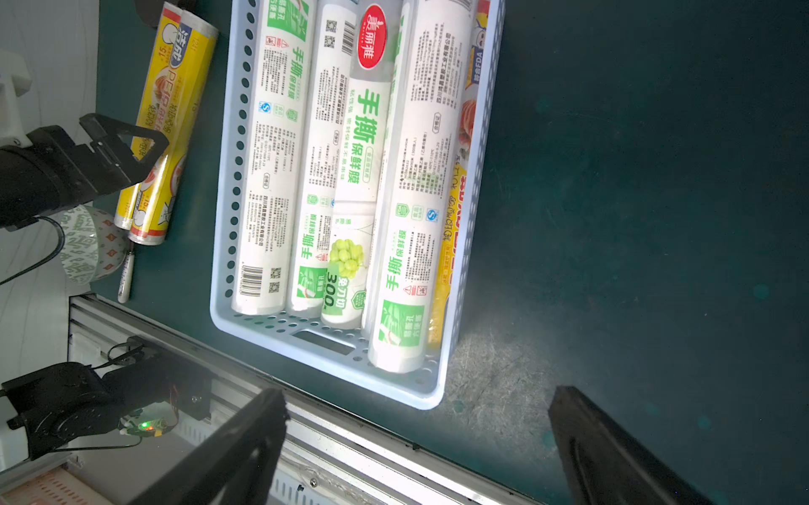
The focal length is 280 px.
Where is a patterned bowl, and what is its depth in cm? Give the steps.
Position in the image: (97, 243)
Opposite edges: (94, 208), (94, 280)
Size in pixels = 280 - 208 = 72 px
Real size: about 10.2 cm
Depth = focal length * real size / size in pixels = 280 * 10.2 / 72 = 39.7 cm
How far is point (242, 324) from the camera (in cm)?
28.2
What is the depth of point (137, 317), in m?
0.482
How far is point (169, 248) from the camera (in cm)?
44.7
